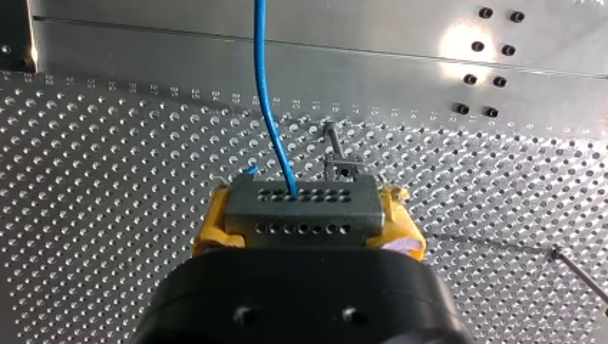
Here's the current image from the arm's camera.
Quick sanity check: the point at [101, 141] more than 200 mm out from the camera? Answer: Yes
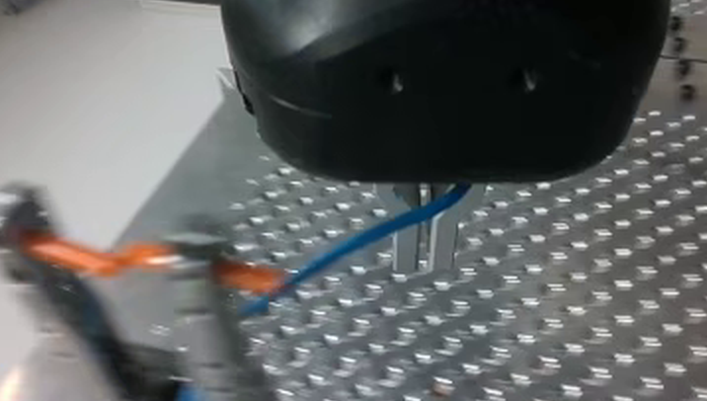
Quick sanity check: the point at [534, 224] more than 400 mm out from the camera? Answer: No
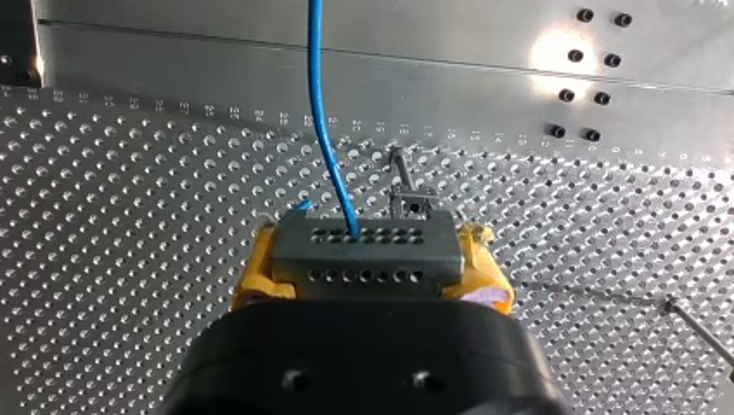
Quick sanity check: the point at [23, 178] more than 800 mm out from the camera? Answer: No
